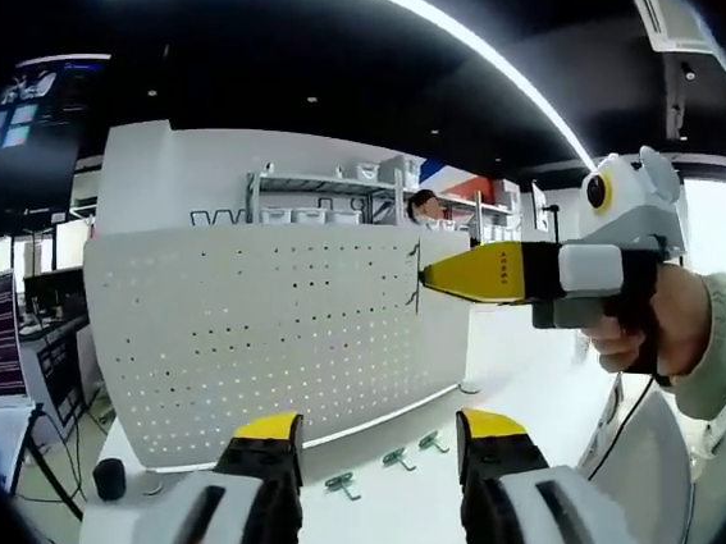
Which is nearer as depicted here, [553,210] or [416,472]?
[416,472]

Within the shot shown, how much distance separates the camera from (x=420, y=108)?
103.45 inches

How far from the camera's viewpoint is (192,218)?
2274 millimetres

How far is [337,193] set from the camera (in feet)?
10.090

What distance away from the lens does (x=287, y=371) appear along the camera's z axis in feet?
1.226

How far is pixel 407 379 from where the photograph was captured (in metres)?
0.498

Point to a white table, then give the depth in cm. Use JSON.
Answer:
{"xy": [398, 520], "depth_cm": 22.6}

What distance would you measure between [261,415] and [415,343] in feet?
1.013

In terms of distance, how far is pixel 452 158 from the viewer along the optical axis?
388.5cm

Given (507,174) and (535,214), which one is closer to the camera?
(535,214)

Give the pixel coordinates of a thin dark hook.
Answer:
[416, 280]

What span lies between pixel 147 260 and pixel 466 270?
14.10 inches

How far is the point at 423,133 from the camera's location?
3175 millimetres

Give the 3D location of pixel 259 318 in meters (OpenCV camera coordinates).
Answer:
(-0.143, 0.062, 0.351)

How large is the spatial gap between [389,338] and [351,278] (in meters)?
0.134

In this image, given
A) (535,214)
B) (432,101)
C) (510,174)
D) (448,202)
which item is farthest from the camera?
(510,174)

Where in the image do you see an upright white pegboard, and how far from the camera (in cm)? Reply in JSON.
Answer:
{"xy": [270, 346], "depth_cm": 36.0}

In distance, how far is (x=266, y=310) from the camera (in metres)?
0.357

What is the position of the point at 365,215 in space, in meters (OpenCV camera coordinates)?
(0.028, -0.693, 3.297)

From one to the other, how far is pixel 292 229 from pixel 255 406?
0.871 ft

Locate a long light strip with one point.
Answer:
(475, 39)
